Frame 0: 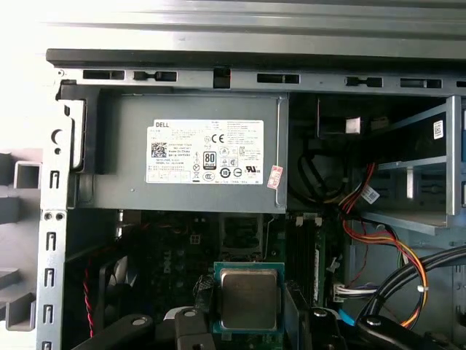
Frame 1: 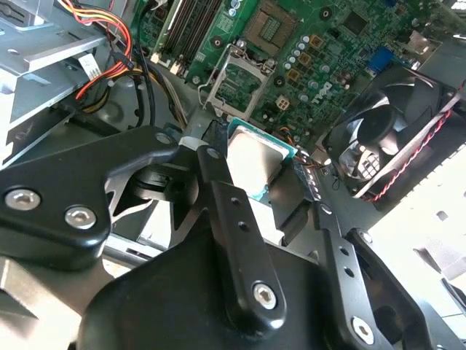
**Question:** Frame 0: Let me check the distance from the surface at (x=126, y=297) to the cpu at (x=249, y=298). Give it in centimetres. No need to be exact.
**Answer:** 13

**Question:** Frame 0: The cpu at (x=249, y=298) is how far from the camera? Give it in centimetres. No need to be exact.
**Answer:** 15

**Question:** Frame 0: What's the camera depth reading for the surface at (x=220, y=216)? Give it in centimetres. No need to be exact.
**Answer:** 32

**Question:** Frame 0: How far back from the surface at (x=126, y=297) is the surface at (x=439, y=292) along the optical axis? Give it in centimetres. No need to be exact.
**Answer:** 11

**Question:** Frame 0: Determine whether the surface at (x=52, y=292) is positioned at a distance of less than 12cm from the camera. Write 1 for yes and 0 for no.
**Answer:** 0

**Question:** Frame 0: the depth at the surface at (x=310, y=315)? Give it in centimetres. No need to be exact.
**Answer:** 11

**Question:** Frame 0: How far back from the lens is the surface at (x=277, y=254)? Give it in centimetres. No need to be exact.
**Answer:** 33

